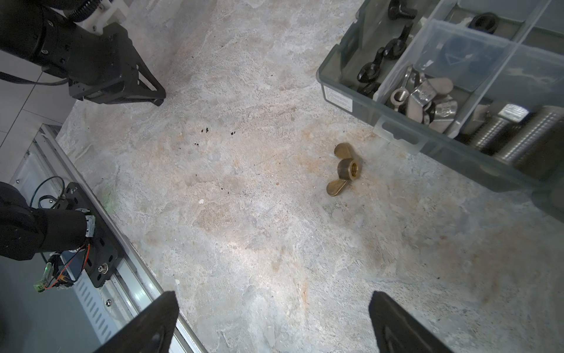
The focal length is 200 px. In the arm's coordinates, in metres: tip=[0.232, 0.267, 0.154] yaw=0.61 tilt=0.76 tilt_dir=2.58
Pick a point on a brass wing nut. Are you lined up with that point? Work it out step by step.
Brass wing nut: pixel (344, 173)
Spot straight below the gripper: (314, 262)
Error right in the image ≈ 0.040 m
Error up in the image ≈ 0.089 m
Image right, in the arm's axes = (cos(yaw), sin(yaw)) = (cos(0.61), sin(0.61)) = (0.820, 0.573)
Image up, in the arm's axes = (-sin(yaw), cos(yaw)) = (-0.573, 0.820)
Move = error right × image right + error up × image up = 0.040 × (0.820, 0.573) + 0.089 × (-0.573, 0.820) = (-0.018, 0.096) m
New position = tip + move = (0.232, 0.267) + (-0.018, 0.096) = (0.214, 0.363) m
Distance to move = √((-0.018)² + 0.096²) = 0.098 m
Lined up (within 0.02 m)? 0.098 ≥ 0.02, so no
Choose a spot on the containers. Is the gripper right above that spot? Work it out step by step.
Containers: pixel (397, 128)
Spot straight below the gripper: (314, 262)
Error right in the image ≈ 0.087 m
Error up in the image ≈ 0.117 m
Image right, in the arm's axes = (cos(yaw), sin(yaw)) = (cos(0.61), sin(0.61)) = (0.820, 0.573)
Image up, in the arm's axes = (-sin(yaw), cos(yaw)) = (-0.573, 0.820)
Move = error right × image right + error up × image up = 0.087 × (0.820, 0.573) + 0.117 × (-0.573, 0.820) = (0.004, 0.146) m
New position = tip + move = (0.232, 0.267) + (0.004, 0.146) = (0.236, 0.413) m
Distance to move = √(0.004² + 0.146²) = 0.146 m
Lined up (within 0.02 m)? 0.146 ≥ 0.02, so no
